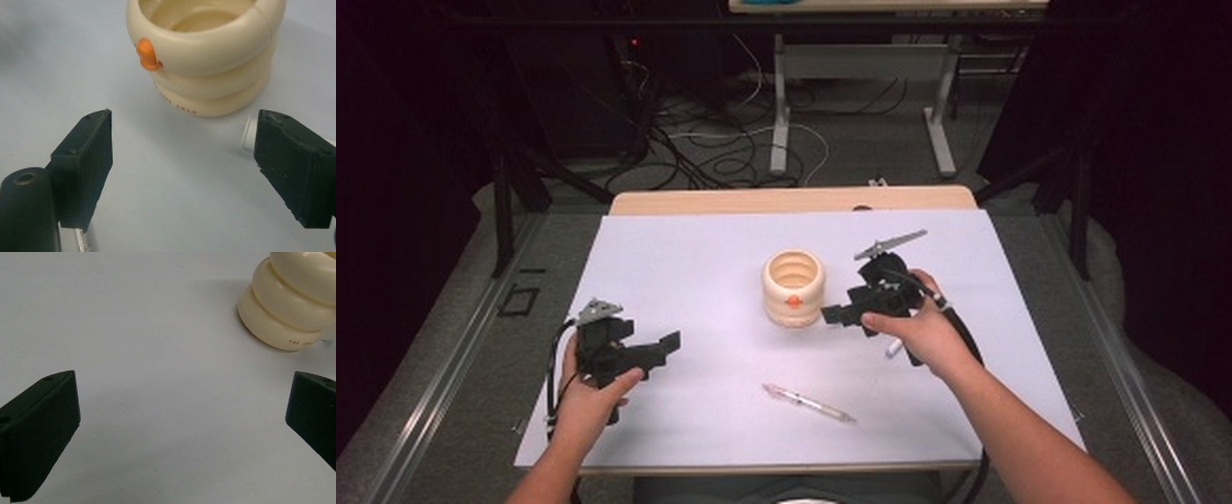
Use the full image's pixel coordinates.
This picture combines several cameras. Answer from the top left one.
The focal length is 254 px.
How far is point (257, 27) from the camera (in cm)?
13.7
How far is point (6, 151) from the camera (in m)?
0.26
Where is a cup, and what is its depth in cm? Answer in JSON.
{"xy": [206, 43], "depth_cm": 13.7}
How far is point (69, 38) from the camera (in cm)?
31.1
